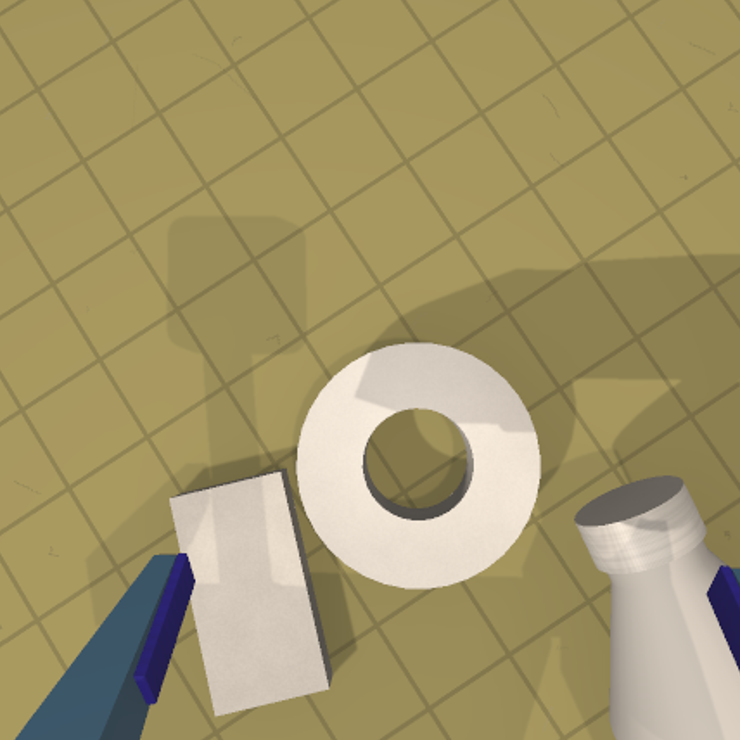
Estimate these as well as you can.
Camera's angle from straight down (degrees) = 4
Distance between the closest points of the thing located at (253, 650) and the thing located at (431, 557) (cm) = 0.6
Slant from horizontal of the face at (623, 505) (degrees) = 90
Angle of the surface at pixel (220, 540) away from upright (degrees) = 90
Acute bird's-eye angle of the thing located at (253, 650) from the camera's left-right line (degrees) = 77
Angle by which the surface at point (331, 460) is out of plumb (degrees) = 90
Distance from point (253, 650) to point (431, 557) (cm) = 6.1
